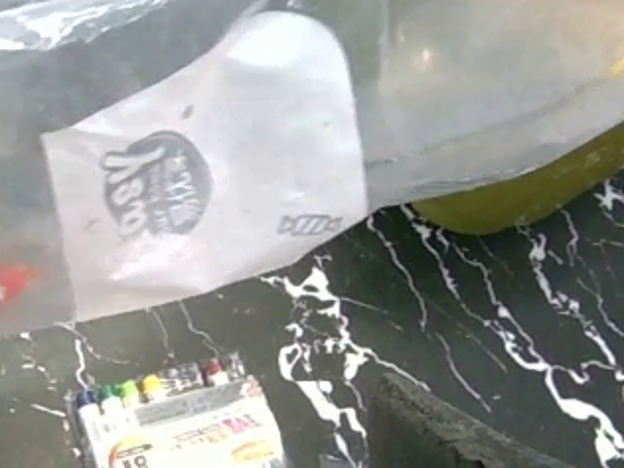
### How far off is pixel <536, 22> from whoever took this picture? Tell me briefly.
145 millimeters.

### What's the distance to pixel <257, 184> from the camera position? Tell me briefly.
Close to 133 millimeters.

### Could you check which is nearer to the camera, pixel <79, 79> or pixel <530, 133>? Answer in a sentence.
Pixel <79, 79> is nearer.

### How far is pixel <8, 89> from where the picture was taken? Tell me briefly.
Close to 109 millimeters.

